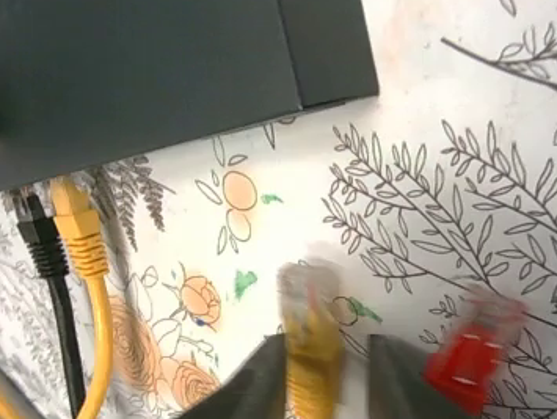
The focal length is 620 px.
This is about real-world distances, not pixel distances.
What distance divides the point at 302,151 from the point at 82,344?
0.514 ft

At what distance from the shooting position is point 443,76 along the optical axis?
119mm

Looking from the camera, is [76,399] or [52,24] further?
[76,399]

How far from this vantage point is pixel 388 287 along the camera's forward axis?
141 millimetres

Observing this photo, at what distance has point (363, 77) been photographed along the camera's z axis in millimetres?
126

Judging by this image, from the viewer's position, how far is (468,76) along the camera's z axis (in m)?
0.12

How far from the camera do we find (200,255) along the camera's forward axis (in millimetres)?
187

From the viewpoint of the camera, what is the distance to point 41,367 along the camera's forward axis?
29.7cm

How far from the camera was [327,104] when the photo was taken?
12.0cm

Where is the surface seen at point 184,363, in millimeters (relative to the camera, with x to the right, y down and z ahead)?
(-32, 53, 210)

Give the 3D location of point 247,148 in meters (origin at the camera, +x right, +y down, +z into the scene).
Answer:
(-0.008, -0.015, 0.161)

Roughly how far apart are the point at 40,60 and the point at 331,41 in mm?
88

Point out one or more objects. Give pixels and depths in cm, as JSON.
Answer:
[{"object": "loose red plug", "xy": [474, 357], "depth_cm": 12.1}, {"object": "switch", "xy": [115, 16], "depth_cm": 14.3}, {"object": "yellow plug", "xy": [309, 333], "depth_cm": 15.9}, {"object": "black plug", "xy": [32, 222], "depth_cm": 22.0}]

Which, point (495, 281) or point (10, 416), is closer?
point (495, 281)

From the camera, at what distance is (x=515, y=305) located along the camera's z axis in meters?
0.12

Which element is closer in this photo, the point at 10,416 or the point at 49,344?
the point at 49,344

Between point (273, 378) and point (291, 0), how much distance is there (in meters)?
0.07

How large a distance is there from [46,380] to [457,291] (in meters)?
0.24
